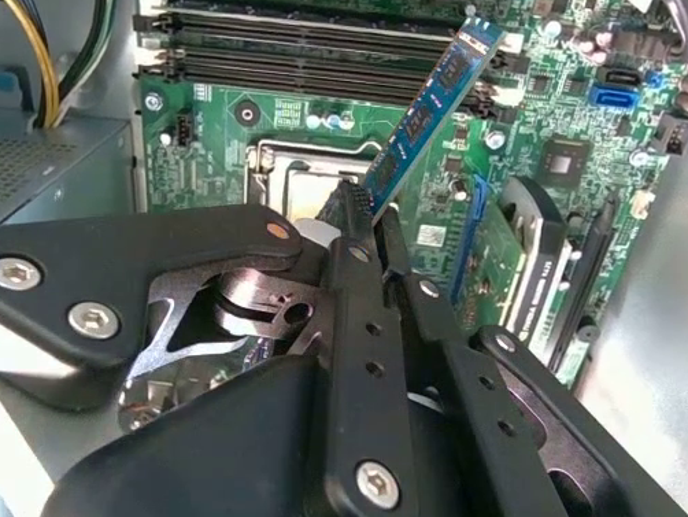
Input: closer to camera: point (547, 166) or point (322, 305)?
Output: Point (322, 305)
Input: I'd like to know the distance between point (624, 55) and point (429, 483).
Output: Approx. 8.6 inches
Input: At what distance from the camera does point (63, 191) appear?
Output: Approx. 7.9 inches
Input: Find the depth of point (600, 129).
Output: Approx. 9.7 inches
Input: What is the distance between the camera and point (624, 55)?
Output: Approx. 9.0 inches
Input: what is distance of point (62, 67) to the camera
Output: Approx. 9.7 inches
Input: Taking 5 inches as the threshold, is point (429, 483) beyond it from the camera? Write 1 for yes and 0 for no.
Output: 0
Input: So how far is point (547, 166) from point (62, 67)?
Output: Approx. 9.1 inches
